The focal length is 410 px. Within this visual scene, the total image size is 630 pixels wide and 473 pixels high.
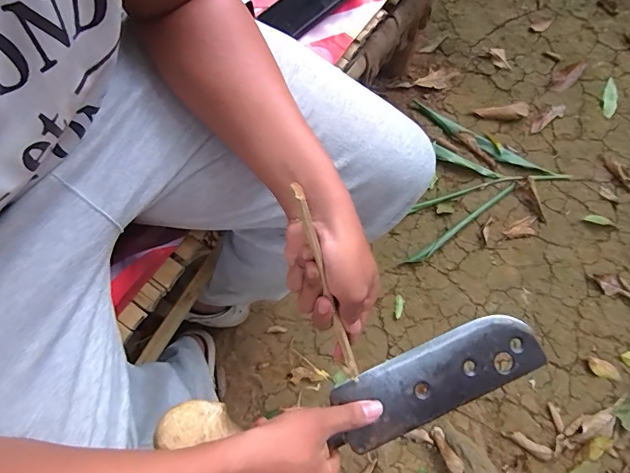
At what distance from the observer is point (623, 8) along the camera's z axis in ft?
3.701

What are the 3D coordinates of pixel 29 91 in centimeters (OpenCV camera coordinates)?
(-17.7, -9.0, 25.5)

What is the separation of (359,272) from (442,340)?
5.38 inches

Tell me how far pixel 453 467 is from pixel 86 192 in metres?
0.837

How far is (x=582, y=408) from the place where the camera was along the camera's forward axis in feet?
2.960

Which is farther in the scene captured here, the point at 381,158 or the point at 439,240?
the point at 439,240

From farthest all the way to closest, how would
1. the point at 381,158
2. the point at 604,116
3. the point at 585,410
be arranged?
the point at 604,116 → the point at 585,410 → the point at 381,158

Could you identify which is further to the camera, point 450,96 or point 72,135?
point 450,96

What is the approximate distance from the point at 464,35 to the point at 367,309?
1005 millimetres

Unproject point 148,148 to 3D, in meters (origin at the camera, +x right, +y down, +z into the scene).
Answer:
(-0.156, -0.083, 0.387)

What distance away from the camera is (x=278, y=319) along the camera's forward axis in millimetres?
935

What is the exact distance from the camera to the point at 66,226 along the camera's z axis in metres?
0.366

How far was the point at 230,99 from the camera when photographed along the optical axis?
0.357m

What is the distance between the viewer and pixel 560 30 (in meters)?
1.107

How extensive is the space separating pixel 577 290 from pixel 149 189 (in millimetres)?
956

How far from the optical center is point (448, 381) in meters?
0.414

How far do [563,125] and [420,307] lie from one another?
600 millimetres

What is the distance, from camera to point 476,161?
1.007m

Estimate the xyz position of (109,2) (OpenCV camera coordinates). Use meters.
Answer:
(-0.137, -0.156, 0.270)

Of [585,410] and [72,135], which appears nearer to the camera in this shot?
[72,135]

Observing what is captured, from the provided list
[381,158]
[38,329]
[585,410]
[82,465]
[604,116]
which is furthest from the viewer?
[604,116]

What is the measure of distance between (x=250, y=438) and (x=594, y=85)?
120.0 centimetres

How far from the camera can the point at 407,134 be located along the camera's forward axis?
1.463 feet
